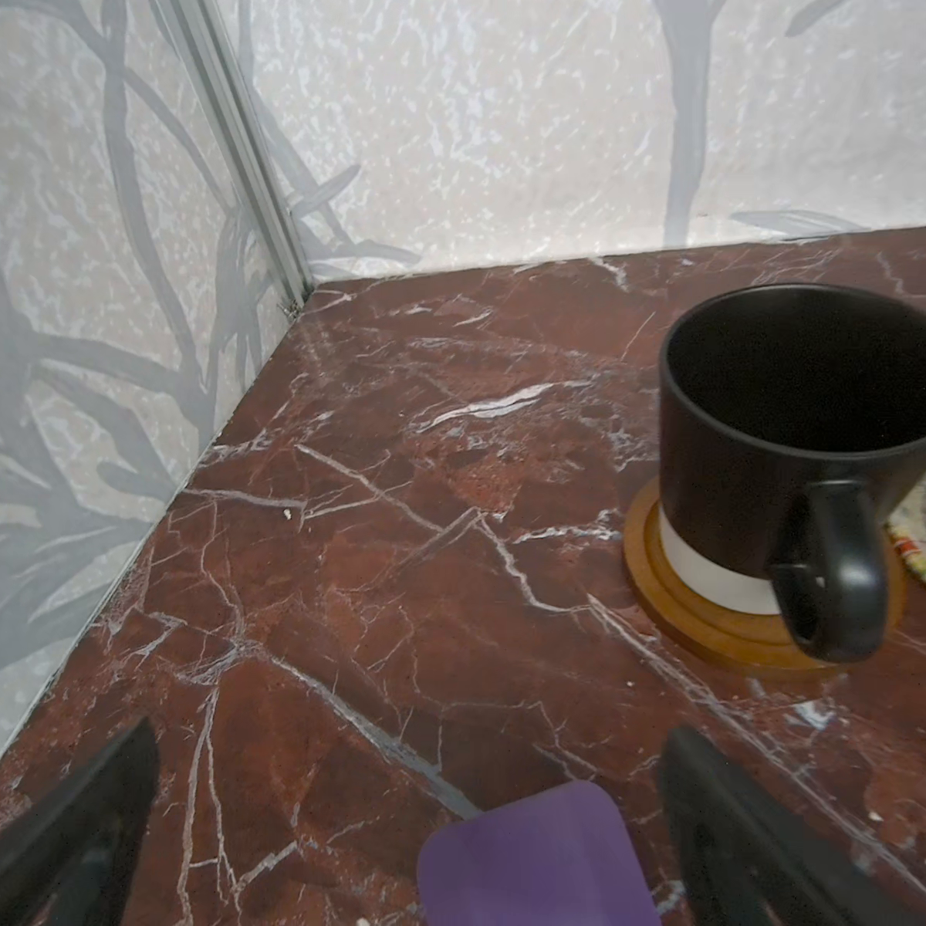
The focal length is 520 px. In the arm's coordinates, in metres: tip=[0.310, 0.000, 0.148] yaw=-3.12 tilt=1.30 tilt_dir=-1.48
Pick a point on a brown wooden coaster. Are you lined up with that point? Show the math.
Brown wooden coaster: pixel (740, 641)
Spot straight below the gripper: (481, 898)
Error right in the image ~ 0.117 m
Error up in the image ~ 0.076 m
Image right, in the arm's axes = (cos(yaw), sin(yaw)) = (cos(-3.12), sin(-3.12)) = (-1.000, -0.022)
Image up, in the arm's axes = (-sin(yaw), cos(yaw)) = (0.022, -1.000)
Move = error right * image right + error up * image up = 0.117 * (-1.000, -0.022) + 0.076 * (0.022, -1.000) = (-0.115, -0.079) m
New position = tip + move = (0.310, 0.000) + (-0.115, -0.079) = (0.195, -0.079) m
Distance to move = sqrt((-0.115)**2 + (-0.079)**2) = 0.140 m
Lined up (within 0.02 m)? 0.140 >= 0.02, so no
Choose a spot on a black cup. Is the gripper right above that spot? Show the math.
Black cup: pixel (817, 383)
Spot straight below the gripper: (481, 898)
Error right in the image ~ 0.163 m
Error up in the image ~ 0.142 m
Image right, in the arm's axes = (cos(yaw), sin(yaw)) = (cos(-3.12), sin(-3.12)) = (-1.000, -0.022)
Image up, in the arm's axes = (-sin(yaw), cos(yaw)) = (0.022, -1.000)
Move = error right * image right + error up * image up = 0.163 * (-1.000, -0.022) + 0.142 * (0.022, -1.000) = (-0.160, -0.146) m
New position = tip + move = (0.310, 0.000) + (-0.160, -0.146) = (0.150, -0.146) m
Distance to move = sqrt((-0.160)**2 + (-0.146)**2) = 0.217 m
Lined up (within 0.02 m)? 0.217 >= 0.02, so no
